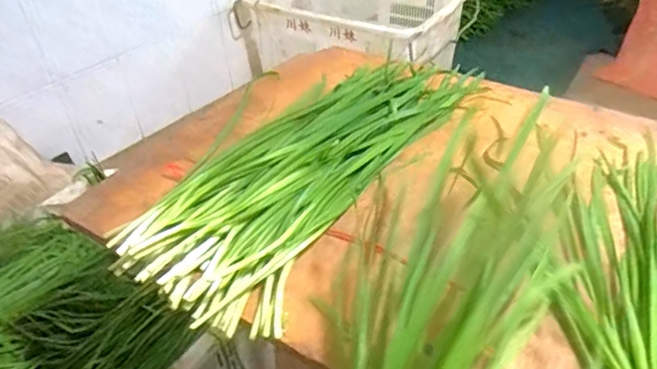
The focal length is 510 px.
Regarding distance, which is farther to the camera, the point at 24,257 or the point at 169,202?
the point at 24,257

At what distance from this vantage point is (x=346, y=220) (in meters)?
0.48

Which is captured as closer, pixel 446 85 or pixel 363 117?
pixel 363 117

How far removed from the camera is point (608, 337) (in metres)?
0.36

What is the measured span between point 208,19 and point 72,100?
521mm

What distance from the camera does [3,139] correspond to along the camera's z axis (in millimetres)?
1187

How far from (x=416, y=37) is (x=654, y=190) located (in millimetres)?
1086

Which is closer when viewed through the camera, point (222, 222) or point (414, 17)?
point (222, 222)

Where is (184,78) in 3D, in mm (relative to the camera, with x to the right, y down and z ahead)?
(-509, -372, 1799)

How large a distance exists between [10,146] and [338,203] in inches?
42.27

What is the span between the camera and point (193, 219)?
44.6 centimetres

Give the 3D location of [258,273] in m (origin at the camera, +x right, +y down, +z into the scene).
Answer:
(-0.057, 0.072, 0.416)

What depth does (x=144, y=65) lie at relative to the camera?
65.10 inches

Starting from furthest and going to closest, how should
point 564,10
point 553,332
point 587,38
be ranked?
1. point 564,10
2. point 587,38
3. point 553,332

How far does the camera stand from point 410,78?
626 mm

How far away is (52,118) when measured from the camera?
1504 mm

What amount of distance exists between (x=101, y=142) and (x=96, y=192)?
1.28 m

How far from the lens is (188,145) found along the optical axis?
59.0cm

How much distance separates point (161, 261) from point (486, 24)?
2091mm

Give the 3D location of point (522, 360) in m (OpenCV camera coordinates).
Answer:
(0.137, 0.124, 0.359)

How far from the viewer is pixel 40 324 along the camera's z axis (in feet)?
2.20

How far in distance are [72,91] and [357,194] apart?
131.0 cm

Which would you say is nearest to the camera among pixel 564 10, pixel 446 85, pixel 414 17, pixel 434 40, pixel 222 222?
pixel 222 222
